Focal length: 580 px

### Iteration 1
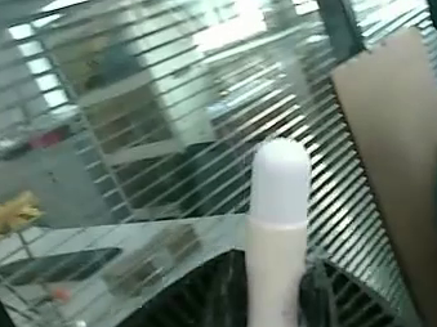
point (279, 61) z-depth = 122.9 centimeters.
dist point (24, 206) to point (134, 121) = 23.2 centimeters.
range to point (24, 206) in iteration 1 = 81.4 centimeters.
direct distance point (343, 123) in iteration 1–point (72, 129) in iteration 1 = 69.4 centimeters.

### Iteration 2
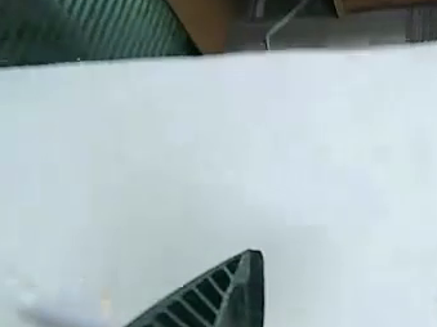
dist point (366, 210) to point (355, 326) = 6.2 centimeters.
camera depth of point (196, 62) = 40.3 centimeters.

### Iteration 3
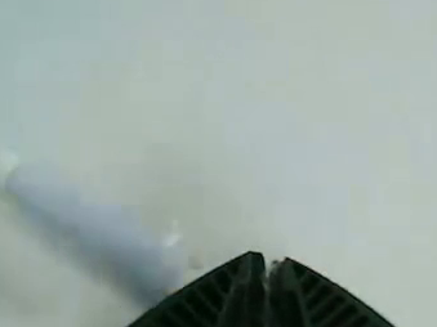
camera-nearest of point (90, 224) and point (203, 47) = Point (90, 224).
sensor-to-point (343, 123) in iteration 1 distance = 135.8 centimeters.
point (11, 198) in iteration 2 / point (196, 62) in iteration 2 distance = 14.9 centimeters.
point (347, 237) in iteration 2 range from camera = 29.7 centimeters.
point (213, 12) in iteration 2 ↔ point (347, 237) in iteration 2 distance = 127.2 centimeters.
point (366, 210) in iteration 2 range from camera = 30.0 centimeters.
